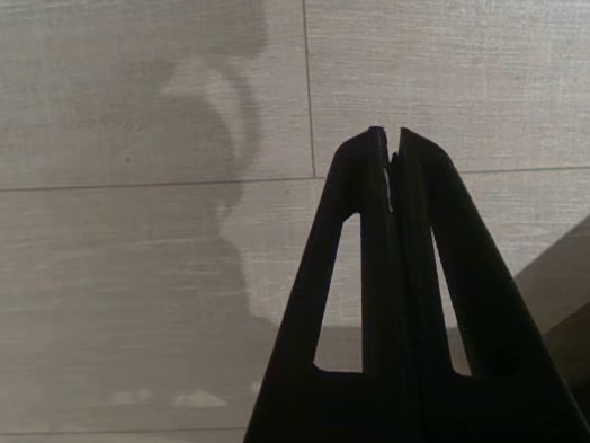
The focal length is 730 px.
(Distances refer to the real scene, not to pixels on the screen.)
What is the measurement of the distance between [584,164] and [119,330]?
0.328 metres

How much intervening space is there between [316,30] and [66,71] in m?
0.151

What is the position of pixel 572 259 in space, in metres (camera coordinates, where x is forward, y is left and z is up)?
(0.472, -0.182, -0.024)

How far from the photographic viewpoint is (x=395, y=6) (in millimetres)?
409

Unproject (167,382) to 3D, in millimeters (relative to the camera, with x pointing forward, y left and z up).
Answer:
(534, 90, -114)

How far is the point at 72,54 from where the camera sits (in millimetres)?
433

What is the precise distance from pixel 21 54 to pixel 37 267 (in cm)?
14.5

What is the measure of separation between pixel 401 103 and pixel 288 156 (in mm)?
76

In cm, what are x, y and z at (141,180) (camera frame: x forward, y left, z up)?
(46.6, 9.6, 2.7)

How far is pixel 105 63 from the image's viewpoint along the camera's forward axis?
0.434 meters

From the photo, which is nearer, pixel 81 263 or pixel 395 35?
pixel 395 35

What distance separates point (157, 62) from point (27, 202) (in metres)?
0.130

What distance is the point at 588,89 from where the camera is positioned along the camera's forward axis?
1.387ft

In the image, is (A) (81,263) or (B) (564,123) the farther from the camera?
(A) (81,263)

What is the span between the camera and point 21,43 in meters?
0.432

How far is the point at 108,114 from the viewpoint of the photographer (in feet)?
1.469

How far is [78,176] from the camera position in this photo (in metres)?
0.467

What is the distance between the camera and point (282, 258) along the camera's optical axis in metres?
0.484

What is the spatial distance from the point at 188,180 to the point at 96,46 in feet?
0.320

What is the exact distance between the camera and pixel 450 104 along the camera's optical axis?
432mm
